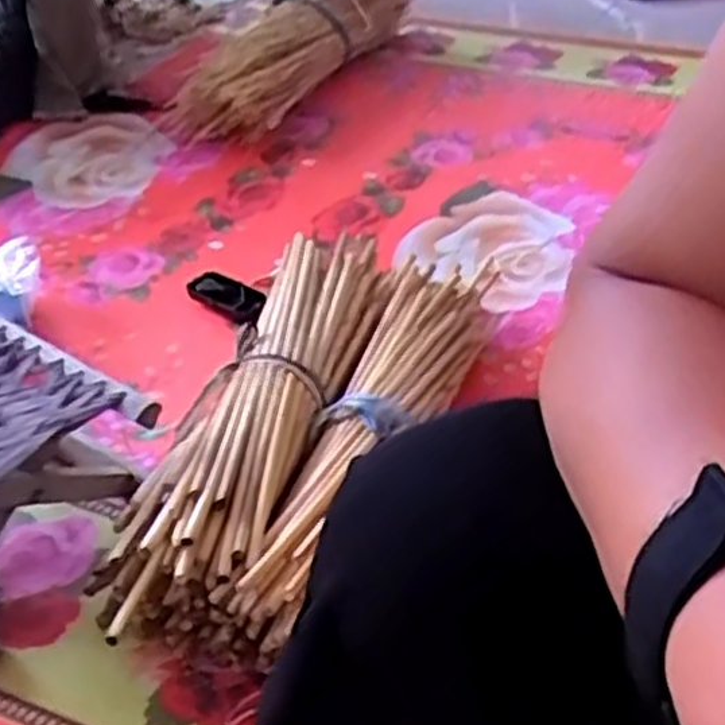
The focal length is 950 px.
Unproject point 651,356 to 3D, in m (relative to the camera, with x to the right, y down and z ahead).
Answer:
(0.087, -0.002, 0.288)

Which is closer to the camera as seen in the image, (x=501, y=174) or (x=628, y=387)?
(x=628, y=387)

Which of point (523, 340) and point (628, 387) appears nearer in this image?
point (628, 387)

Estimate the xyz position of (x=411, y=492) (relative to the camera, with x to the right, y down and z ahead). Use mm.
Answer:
(18, 49, 358)

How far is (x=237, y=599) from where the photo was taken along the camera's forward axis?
2.486 ft

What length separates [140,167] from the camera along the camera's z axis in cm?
153.1

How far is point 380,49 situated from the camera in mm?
1879

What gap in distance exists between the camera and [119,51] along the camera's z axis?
73.28 inches

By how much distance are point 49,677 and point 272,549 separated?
225 mm

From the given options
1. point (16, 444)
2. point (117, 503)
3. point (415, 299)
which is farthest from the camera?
point (415, 299)

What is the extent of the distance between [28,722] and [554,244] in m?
0.90

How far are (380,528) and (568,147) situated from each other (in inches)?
53.88

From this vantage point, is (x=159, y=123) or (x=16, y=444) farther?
(x=159, y=123)

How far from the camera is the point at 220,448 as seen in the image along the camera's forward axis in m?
0.87

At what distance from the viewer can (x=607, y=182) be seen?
4.783ft

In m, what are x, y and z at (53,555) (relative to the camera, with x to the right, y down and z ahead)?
(-0.305, 0.191, 0.933)

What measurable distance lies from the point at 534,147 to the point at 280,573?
1054mm

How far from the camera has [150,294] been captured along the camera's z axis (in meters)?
1.25

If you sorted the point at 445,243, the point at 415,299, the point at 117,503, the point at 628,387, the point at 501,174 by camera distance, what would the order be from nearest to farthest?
1. the point at 628,387
2. the point at 117,503
3. the point at 415,299
4. the point at 445,243
5. the point at 501,174

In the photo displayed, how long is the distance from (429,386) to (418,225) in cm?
44.2

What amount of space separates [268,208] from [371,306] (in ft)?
1.18

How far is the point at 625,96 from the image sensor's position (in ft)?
5.78

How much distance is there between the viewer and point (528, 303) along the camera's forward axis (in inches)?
48.02
